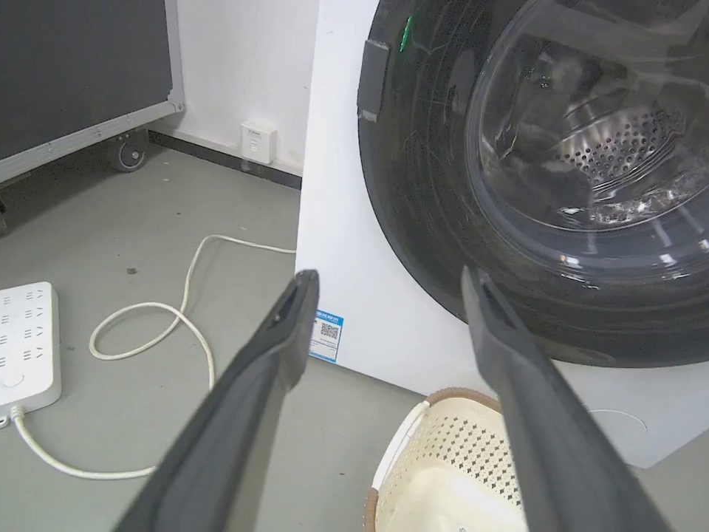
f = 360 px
Along the viewing direction, how far away is the spot at <92, 54>? [metres] -> 0.771 metres.
In this picture, how far from the camera is the spot at <586, 205>? [metres] -> 0.360 metres.
What's the distance from my viewpoint to the spot at <184, 138>? [metres] -> 1.157 metres.
please estimate depth for the spot at <481, 204>
[metres] -> 0.376 metres.
